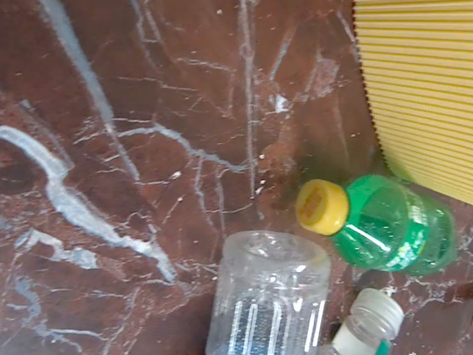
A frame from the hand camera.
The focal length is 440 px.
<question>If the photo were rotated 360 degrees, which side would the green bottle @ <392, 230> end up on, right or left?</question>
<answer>Right</answer>
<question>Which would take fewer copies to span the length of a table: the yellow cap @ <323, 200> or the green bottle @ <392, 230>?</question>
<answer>The green bottle</answer>
